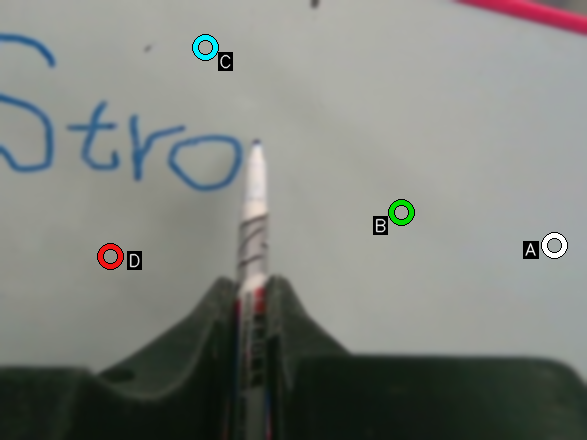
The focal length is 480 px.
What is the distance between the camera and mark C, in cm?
Around 17.4 cm

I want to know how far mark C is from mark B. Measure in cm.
Around 11.7 cm

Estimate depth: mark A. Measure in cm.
Around 25.6 cm

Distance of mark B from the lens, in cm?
Around 23.1 cm

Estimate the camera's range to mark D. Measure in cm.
Around 22.7 cm

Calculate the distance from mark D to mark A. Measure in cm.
Around 22.9 cm

